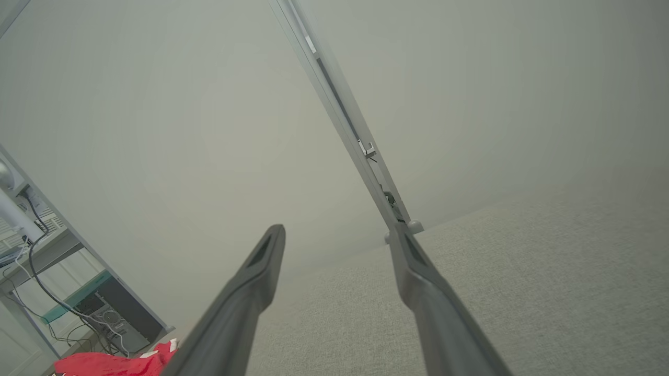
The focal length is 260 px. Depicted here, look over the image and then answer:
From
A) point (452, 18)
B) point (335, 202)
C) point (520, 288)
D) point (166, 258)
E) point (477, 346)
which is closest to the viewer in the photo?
point (477, 346)

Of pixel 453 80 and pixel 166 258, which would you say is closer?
pixel 453 80

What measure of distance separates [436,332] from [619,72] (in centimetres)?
82.8

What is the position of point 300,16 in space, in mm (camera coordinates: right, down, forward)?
(-77, -435, 580)

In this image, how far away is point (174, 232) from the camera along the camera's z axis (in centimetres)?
83.0

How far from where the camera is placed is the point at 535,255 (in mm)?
279

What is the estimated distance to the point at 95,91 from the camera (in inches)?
26.86

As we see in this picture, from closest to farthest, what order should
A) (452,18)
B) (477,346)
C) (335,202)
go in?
(477,346), (452,18), (335,202)

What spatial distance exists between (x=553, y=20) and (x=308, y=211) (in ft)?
2.34

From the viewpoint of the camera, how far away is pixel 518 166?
642 millimetres

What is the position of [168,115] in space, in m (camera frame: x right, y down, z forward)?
(-0.449, -0.251, 0.688)

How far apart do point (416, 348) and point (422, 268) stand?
204 mm

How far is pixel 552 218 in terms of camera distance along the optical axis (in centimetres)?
31.8

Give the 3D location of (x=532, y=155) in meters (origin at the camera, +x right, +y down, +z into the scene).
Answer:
(0.490, -0.130, 0.627)

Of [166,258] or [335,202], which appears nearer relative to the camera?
[335,202]

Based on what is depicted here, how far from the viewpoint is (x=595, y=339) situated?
18.6cm

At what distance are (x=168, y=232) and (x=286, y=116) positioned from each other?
0.55 metres

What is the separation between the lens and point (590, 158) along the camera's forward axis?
61.0 centimetres

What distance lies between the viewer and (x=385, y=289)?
0.35 metres

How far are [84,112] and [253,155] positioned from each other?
509 mm

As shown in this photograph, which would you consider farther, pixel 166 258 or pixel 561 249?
pixel 166 258

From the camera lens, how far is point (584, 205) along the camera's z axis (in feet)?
1.03

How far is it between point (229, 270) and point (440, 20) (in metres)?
0.91
